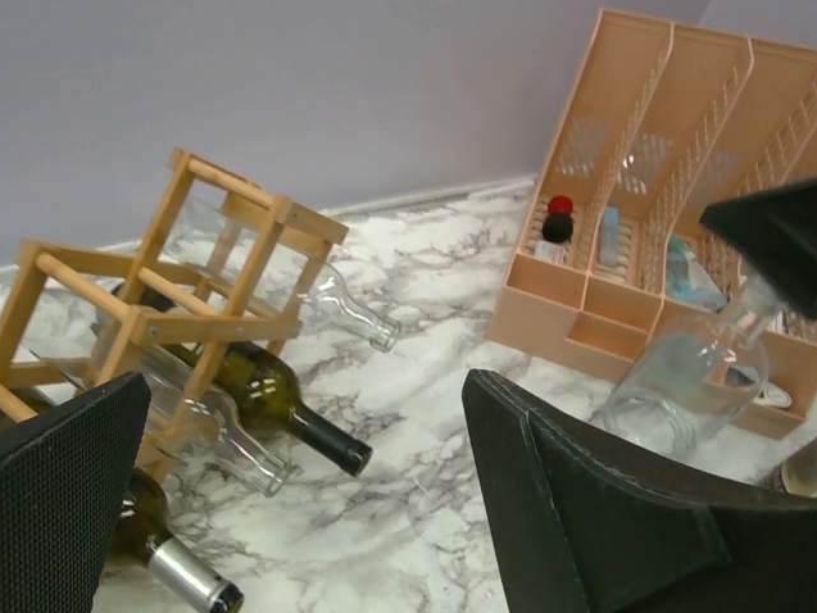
- By how much should the gripper move forward to bring its tips level with the dark labelled bottle at pixel (148, 545)?
a. 12 cm
b. 5 cm
c. 8 cm
- b
- do i go right to grab the dark labelled bottle at pixel (148, 545)?
a. Yes
b. No
- b
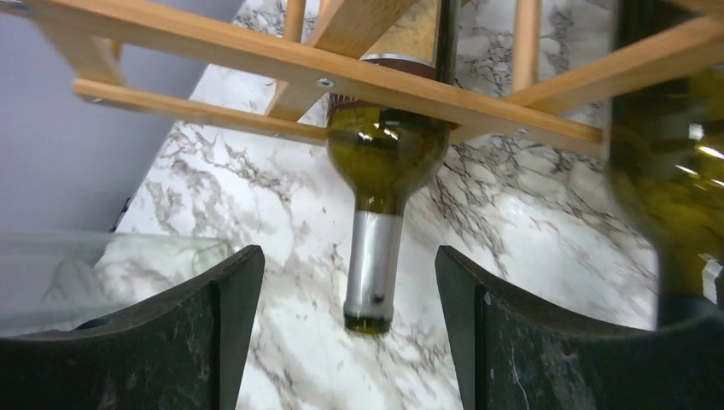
- By how much should the gripper move forward to bring its tips level with the wooden wine rack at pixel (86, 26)?
a. 2 cm
b. 9 cm
c. 1 cm
d. 5 cm
- d
- do i go right to grab the bottle at pixel (385, 141)?
a. No
b. Yes
- b
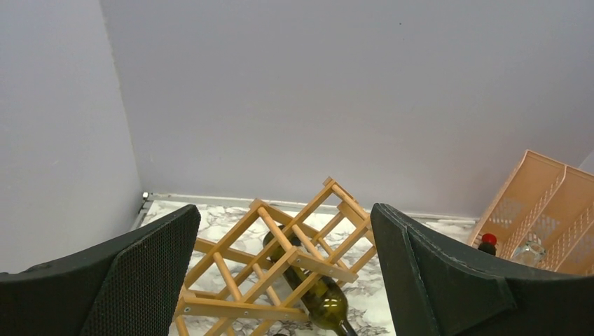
- By how much should the gripper move forward to bring its tips level with the wooden wine rack at pixel (199, 304)?
a. 3 cm
b. 6 cm
- a
- do i go right to grab the wooden wine rack at pixel (199, 304)?
a. Yes
b. No
- b
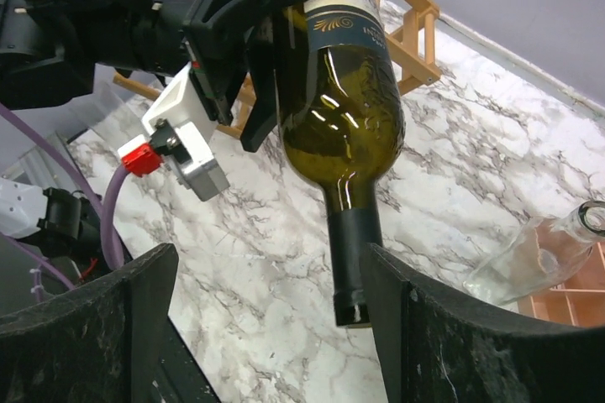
- By how much should the gripper move forward to bring its tips level with the wooden wine rack at pixel (420, 70)?
a. 34 cm
b. 15 cm
- a
- do i go right to grab the bottle at pixel (341, 117)?
a. No
b. Yes
- b
